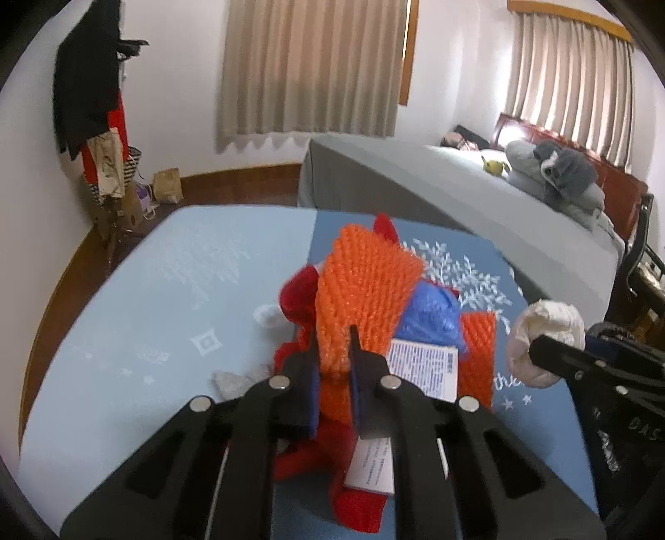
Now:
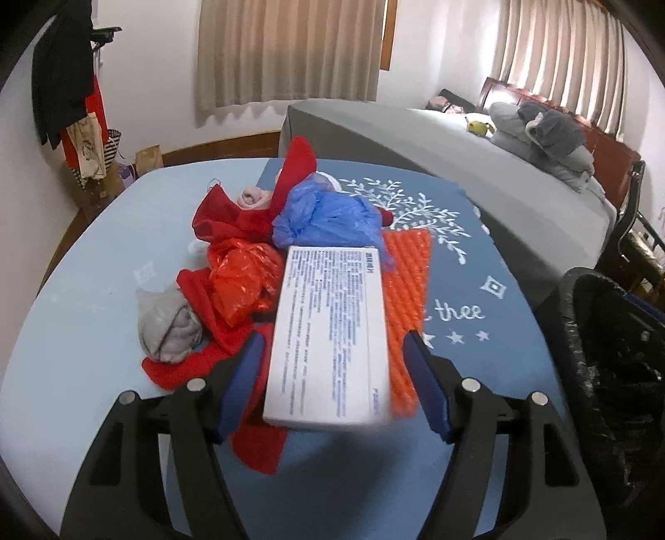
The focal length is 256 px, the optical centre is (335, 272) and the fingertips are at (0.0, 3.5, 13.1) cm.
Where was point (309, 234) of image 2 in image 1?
[402, 329]
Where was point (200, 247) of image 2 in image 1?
[269, 316]
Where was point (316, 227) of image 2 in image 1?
[409, 323]
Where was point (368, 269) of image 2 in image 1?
[448, 370]
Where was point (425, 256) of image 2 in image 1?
[492, 338]
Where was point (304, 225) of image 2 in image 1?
[399, 320]
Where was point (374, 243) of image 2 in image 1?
[455, 342]
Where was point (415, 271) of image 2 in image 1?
[485, 354]
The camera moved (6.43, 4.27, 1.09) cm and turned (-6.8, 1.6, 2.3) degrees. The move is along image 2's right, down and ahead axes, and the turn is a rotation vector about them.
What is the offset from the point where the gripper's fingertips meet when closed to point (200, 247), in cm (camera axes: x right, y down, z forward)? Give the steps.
Same point in image 1: (269, 316)
Lens distortion: too large to triangulate
Depth by eye ≈ 23.0 cm
Right of the camera ≈ -13.5 cm
Down from the camera ≈ -2.5 cm
Offset = (right, down, depth) - fingertips = (-13.5, -2.5, 23.0) - (0.0, 3.5, 13.1) = (-13.5, -6.0, 9.9) cm
Is that point where the fingertips would close? no
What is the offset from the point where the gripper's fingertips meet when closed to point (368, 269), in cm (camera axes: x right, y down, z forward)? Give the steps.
Same point in image 1: (448, 370)
Lens distortion: too large to triangulate
Depth by eye ≈ 14.7 cm
Right of the camera = (x - centre x) · depth / focal length = (368 - 335) · 14.7 / 256 = 1.9 cm
Down from the camera = (y - centre y) · depth / focal length = (269 - 272) · 14.7 / 256 = -0.2 cm
Offset = (right, down, depth) - fingertips = (1.9, -0.2, 14.7) - (0.0, 3.5, 13.1) = (1.9, -3.7, 1.6) cm
Is that point where the fingertips would close? no
